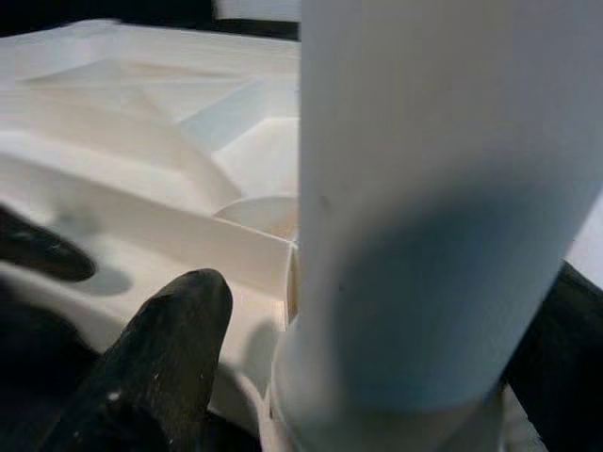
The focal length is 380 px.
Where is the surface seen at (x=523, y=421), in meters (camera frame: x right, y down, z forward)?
(0.042, 0.038, 0.073)

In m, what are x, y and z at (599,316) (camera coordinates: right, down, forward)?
(0.048, 0.015, 0.061)

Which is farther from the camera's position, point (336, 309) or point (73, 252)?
point (73, 252)

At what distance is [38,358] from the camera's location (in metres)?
0.134

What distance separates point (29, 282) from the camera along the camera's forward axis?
5.79 inches

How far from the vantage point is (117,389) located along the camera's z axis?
0.056m

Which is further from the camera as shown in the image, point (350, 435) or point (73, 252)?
point (73, 252)

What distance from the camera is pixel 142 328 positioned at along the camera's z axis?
0.217 ft

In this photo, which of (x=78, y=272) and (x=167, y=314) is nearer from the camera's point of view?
(x=167, y=314)

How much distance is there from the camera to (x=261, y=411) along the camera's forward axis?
0.091 meters

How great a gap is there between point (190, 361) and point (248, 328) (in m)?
0.067

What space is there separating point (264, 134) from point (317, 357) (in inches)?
8.54

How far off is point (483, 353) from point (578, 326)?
15mm

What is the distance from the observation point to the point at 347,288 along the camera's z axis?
0.058 metres

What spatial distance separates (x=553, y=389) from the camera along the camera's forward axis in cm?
6.4

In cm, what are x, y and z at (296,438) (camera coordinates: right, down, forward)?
(-0.1, 4.4, 7.8)

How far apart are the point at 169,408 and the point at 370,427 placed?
0.036 metres

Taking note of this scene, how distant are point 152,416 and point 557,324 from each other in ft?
0.222

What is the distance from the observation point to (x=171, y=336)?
0.221ft

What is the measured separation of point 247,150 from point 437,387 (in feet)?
0.656

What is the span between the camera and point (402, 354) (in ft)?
0.200
